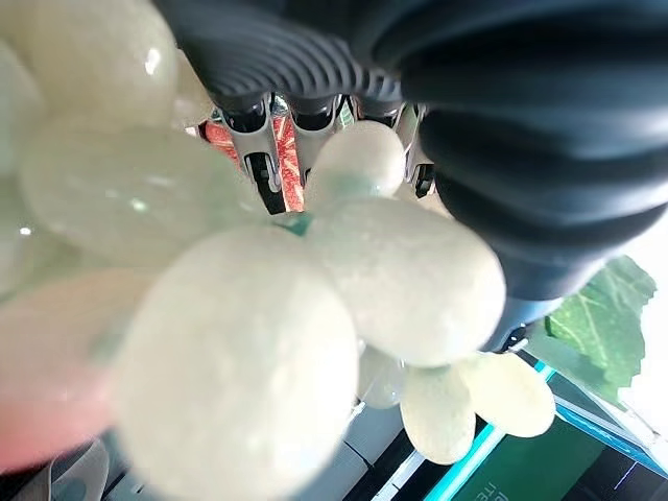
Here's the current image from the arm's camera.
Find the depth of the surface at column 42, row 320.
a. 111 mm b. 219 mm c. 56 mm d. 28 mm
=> c. 56 mm
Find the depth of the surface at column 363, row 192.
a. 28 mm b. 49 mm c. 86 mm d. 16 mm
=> c. 86 mm
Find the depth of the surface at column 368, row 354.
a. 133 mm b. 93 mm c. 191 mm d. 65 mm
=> b. 93 mm
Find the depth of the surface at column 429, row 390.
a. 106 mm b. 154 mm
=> a. 106 mm
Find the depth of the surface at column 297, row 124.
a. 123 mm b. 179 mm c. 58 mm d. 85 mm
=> a. 123 mm
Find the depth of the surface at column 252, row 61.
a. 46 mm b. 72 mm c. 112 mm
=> b. 72 mm
